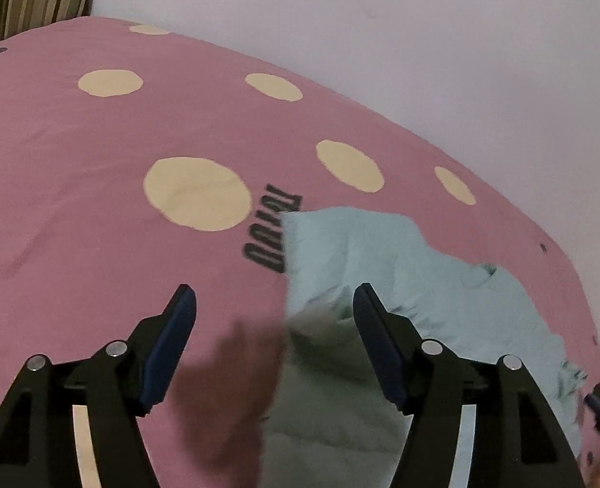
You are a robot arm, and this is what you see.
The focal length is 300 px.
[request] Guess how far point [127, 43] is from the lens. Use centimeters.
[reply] about 42 centimeters
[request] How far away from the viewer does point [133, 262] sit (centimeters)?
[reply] about 19 centimeters
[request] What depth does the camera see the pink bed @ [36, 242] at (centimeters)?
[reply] about 16 centimeters
